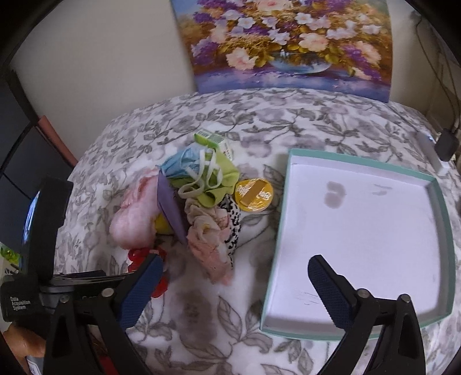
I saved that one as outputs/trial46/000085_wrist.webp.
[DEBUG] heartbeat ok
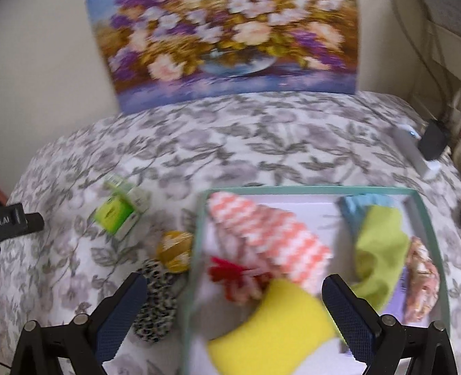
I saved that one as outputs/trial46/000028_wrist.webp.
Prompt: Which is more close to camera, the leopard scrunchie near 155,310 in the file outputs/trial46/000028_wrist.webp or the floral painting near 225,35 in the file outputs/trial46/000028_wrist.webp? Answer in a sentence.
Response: The leopard scrunchie near 155,310 in the file outputs/trial46/000028_wrist.webp and the floral painting near 225,35 in the file outputs/trial46/000028_wrist.webp differ in depth, and the closer of them is the leopard scrunchie.

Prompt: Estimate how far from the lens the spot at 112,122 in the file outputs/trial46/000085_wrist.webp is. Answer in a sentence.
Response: The distance from the camera to the spot at 112,122 in the file outputs/trial46/000085_wrist.webp comes out to 60.0 cm.

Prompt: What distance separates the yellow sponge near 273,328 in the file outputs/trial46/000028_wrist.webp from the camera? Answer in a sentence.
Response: The distance between the lens and the yellow sponge near 273,328 in the file outputs/trial46/000028_wrist.webp is 13.2 cm.

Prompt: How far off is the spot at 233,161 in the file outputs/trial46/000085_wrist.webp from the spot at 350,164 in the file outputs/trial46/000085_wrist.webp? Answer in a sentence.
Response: The vector from the spot at 350,164 in the file outputs/trial46/000085_wrist.webp to the spot at 233,161 in the file outputs/trial46/000085_wrist.webp has a length of 19.0 cm.

